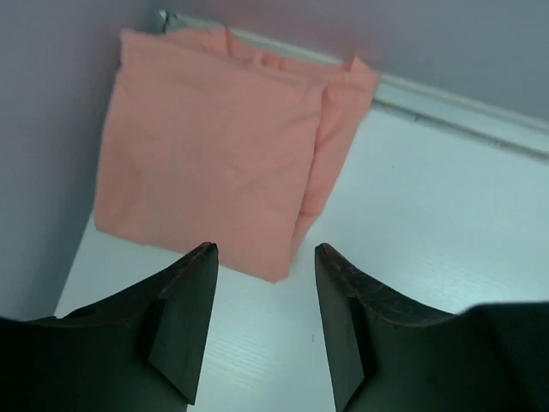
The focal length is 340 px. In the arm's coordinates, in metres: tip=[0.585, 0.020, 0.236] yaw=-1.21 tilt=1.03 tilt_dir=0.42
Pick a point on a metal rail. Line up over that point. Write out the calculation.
Metal rail: at (463, 107)
Spot straight below the gripper: (287, 253)
Error right in the picture ≈ 0.183 m
Error up in the picture ≈ 0.150 m
Picture right, in the arm's axes = (cos(yaw), sin(yaw)) = (cos(-1.21), sin(-1.21)) = (0.353, -0.936)
Picture up, in the arm's axes = (-sin(yaw), cos(yaw)) = (0.936, 0.353)
Move = error right × picture right + error up × picture up = 0.183 × (0.353, -0.936) + 0.150 × (0.936, 0.353) = (0.205, -0.118) m
Goal = tip + move = (0.585, 0.020) + (0.205, -0.118) = (0.790, -0.098) m
Distance to move = √(0.205² + (-0.118)²) = 0.237 m
Lined up already (within 0.02 m)? 0.237 ≥ 0.02, so no
